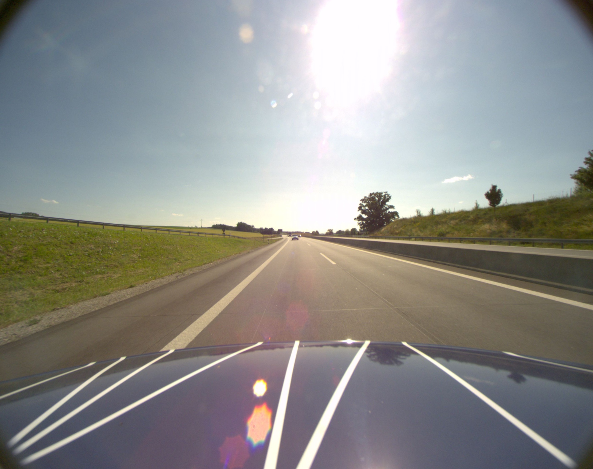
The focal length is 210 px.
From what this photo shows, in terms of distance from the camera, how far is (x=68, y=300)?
22.4 feet

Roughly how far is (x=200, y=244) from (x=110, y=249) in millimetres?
10745

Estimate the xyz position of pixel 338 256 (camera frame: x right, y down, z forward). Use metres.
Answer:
(2.93, 1.36, 14.79)

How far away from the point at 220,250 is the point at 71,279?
1562cm

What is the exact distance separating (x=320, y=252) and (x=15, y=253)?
16655 mm

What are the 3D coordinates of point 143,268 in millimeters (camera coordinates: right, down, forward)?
(-8628, 1785, 11625)

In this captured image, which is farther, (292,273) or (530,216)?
(530,216)

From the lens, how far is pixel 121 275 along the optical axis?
1005 cm

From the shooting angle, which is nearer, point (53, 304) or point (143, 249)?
point (53, 304)

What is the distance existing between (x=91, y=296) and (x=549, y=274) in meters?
13.2

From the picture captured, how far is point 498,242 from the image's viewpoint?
979 inches

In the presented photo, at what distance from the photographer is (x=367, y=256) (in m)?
14.3

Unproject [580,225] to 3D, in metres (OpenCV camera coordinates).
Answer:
(26.51, -1.08, 19.51)

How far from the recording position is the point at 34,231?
10.2 meters

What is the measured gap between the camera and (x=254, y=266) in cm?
1117

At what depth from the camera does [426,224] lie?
1754 inches

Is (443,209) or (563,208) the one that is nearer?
(563,208)

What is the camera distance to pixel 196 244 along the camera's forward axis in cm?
2201

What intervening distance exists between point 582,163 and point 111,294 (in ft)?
122

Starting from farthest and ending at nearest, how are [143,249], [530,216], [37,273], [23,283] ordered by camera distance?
1. [530,216]
2. [143,249]
3. [37,273]
4. [23,283]

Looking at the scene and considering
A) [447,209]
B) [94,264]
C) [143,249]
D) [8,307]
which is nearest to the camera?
[8,307]

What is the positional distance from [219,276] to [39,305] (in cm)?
520

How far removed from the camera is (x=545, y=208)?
2476 cm
